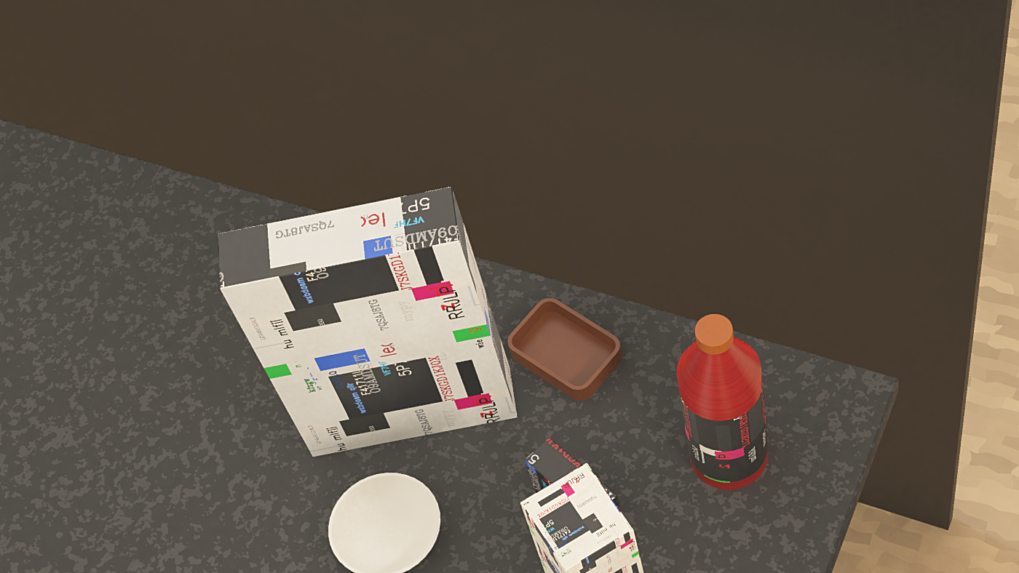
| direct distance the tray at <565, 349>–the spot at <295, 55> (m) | 0.62 |
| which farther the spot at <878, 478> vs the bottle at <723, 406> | spot at <878, 478> |
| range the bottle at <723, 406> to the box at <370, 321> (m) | 0.30 |
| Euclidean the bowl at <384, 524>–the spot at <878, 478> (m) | 1.00 |
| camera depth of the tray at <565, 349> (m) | 1.71 |
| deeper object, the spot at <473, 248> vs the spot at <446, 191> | spot at <473, 248> |
